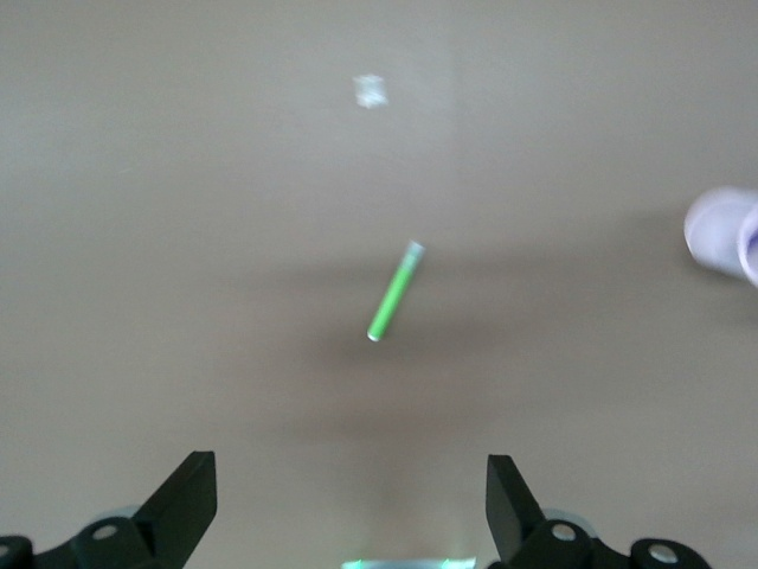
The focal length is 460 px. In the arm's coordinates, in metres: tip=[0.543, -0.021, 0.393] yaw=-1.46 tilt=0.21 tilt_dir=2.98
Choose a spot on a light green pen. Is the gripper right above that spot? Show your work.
Light green pen: pixel (415, 251)
Spot straight below the gripper: (393, 243)
Gap right in the image ≈ 0.026 m
Gap up in the image ≈ -0.009 m
Image right, in the arm's axes = (cos(yaw), sin(yaw)) = (cos(-1.46), sin(-1.46)) = (0.111, -0.994)
Image up, in the arm's axes = (-sin(yaw), cos(yaw)) = (0.994, 0.111)
Move = gap right × image right + gap up × image up = 0.026 × (0.111, -0.994) + (-0.009) × (0.994, 0.111) = (-0.006, -0.027) m
Target = tip + move = (0.543, -0.021) + (-0.006, -0.027) = (0.537, -0.048) m
Length of the move = √((-0.006)² + (-0.027)²) = 0.028 m
Lined up (within 0.02 m)? 0.028 ≥ 0.02, so no
